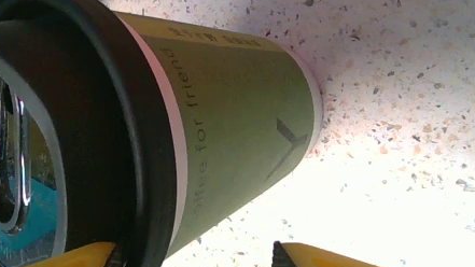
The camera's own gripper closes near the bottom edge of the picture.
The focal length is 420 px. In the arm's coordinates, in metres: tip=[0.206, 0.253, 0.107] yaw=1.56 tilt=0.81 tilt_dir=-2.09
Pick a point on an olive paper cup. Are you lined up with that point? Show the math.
Olive paper cup: at (170, 121)
Going straight down, the gripper lands at: (369, 174)
Offset right in the image ≈ -0.010 m
Offset up in the image ≈ 0.031 m
Image right, in the arm's axes = (cos(yaw), sin(yaw)) = (cos(1.56), sin(1.56)) = (0.011, 1.000)
Image up, in the arm's axes = (-sin(yaw), cos(yaw)) = (-1.000, 0.011)
Move = offset right · image right + offset up · image up = -0.010 · (0.011, 1.000) + 0.031 · (-1.000, 0.011) = (-0.031, -0.010) m
Goal = tip + move = (0.206, 0.253) + (-0.031, -0.010) = (0.175, 0.243) m
Length of the move = √((-0.031)² + (-0.010)²) = 0.033 m
Lined up (within 0.02 m)? 0.033 ≥ 0.02, so no
